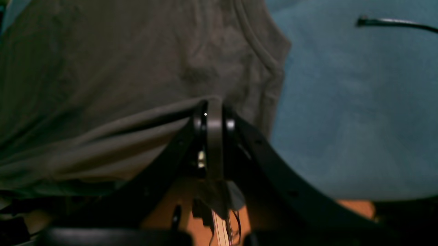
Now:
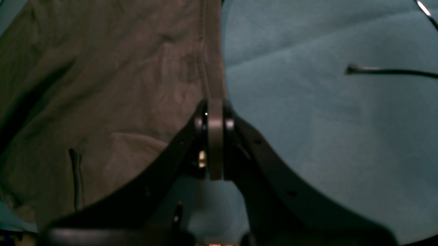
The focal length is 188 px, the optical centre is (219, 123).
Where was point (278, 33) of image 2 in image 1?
out of view
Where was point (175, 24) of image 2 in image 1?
out of view
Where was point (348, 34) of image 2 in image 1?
out of view
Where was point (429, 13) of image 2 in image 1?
out of view
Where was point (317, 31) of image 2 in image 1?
out of view
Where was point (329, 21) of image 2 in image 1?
out of view
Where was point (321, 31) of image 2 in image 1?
out of view
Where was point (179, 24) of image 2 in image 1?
out of view
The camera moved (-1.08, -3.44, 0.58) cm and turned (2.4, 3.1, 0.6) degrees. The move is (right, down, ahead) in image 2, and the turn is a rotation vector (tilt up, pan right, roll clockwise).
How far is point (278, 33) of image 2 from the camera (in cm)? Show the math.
Same point in image 1: out of view, so can't triangulate
Depth ≈ 16.7 cm
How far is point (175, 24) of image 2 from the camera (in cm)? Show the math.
Same point in image 1: out of view, so can't triangulate
Depth ≈ 20.0 cm
